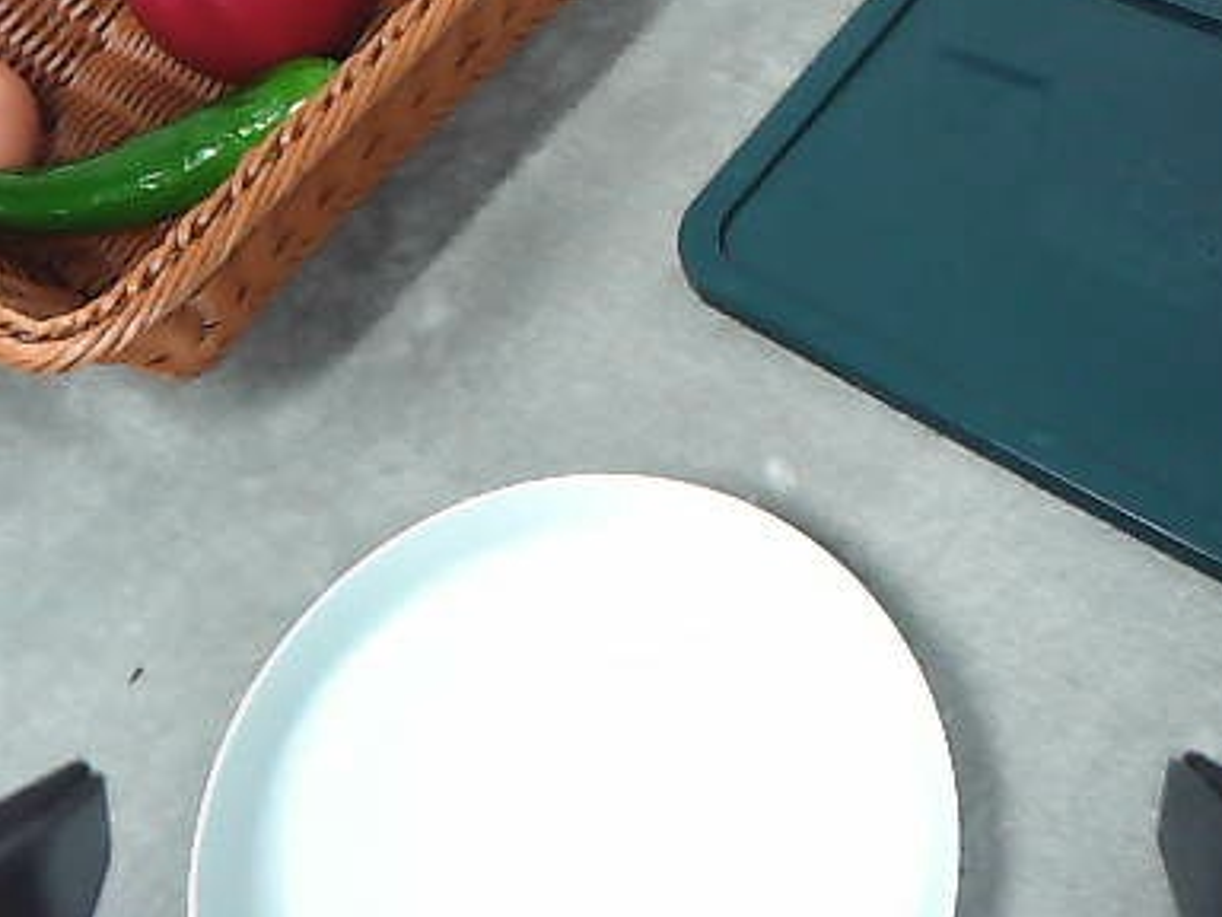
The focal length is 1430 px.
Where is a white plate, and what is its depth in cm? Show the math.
Location: (574, 848)
Edge pixels: (192, 851), (959, 851)
Apparent size = 959 − 192 = 767 px
Actual size ≈ 18.4 cm
Distance from the camera = focal length × actual size ÷ apparent size = 1430 × 18.4 ÷ 767 = 34.3 cm
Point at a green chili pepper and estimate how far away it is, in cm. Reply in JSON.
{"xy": [87, 179], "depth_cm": 45.1}
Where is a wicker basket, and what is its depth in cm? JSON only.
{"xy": [399, 55], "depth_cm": 40.9}
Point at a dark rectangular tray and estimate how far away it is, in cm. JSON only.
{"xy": [1179, 288], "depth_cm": 38.6}
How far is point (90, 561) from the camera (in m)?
0.427
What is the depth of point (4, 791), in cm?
39.7
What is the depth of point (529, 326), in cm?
43.3
